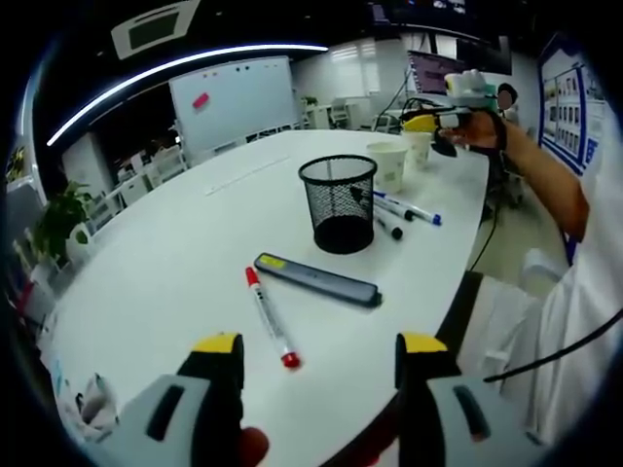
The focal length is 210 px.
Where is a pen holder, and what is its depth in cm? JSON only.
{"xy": [343, 218], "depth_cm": 21.7}
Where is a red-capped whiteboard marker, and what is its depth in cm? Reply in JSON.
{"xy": [288, 355], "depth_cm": 14.7}
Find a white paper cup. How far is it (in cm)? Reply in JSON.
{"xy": [387, 155], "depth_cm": 29.9}
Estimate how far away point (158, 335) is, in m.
0.18
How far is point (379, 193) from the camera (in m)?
0.33
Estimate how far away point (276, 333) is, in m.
0.16
